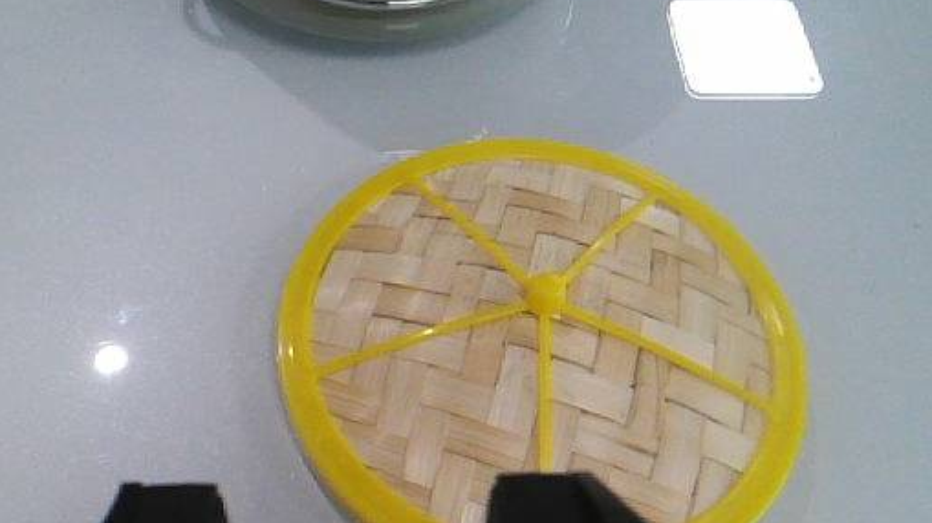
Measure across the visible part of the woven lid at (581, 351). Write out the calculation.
Actual size ≈ 21.8 cm
Endpoints: (284, 384), (793, 328)
Apparent size = √((793 - 284)² + (384 - 328)²) = 512 px
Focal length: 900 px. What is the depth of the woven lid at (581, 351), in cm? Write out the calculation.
Depth = focal length × actual size / apparent size = 900 × 21.8 / 512 = 38.3 cm
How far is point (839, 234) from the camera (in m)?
0.440
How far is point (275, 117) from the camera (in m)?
0.482
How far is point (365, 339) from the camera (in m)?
0.376
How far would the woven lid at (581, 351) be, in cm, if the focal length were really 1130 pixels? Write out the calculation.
Depth = focal length × actual size / apparent size = 1130 × 21.8 / 512 = 48.1 cm
